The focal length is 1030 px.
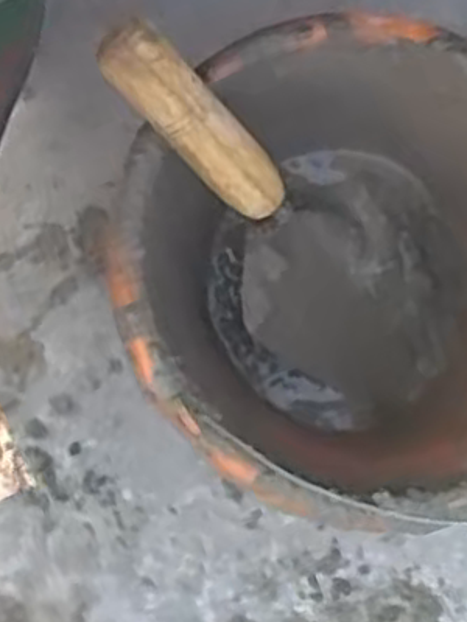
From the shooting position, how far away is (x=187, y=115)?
495 mm

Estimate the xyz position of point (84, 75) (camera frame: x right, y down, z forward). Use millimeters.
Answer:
(-101, -161, 691)

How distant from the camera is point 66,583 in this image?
0.67 m

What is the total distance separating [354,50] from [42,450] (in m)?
0.33

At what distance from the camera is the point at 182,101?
492 millimetres

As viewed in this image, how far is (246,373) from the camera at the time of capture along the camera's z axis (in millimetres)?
632

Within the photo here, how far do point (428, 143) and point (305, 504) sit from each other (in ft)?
0.68

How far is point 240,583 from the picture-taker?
2.191ft

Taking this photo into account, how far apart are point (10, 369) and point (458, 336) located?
11.57 inches

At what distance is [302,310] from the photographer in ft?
2.01

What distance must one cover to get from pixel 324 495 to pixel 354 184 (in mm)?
215

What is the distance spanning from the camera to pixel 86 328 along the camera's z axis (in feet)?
2.25

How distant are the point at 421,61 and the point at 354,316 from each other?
6.74 inches

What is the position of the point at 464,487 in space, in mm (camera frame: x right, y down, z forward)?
(109, 83, 502)

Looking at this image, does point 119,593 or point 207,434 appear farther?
point 119,593

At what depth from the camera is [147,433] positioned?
2.213 feet

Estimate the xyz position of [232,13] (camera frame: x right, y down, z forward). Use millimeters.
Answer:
(-1, -207, 706)

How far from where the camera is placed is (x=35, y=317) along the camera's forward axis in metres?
0.69

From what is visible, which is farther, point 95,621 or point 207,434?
point 95,621

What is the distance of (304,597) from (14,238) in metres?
0.30
